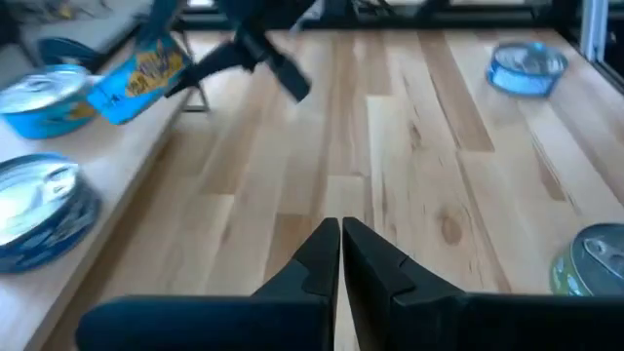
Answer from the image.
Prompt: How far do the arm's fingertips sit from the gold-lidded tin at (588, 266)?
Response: about 0.207 metres

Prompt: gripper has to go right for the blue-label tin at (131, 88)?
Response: no

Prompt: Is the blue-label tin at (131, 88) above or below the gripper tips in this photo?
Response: above

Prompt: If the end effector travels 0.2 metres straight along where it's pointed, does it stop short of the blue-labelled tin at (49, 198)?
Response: no

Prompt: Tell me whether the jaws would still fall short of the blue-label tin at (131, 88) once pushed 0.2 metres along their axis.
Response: no

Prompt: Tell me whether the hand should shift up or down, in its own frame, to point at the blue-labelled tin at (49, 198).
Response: down

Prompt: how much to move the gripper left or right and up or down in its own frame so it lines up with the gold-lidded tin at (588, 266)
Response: 0.175 metres right and 0.073 metres down

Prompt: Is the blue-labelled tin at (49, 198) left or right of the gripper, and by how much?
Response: 0.189 metres left

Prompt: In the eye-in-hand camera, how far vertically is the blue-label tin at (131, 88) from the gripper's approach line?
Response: 0.039 metres up

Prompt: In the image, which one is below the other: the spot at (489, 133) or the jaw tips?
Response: the jaw tips

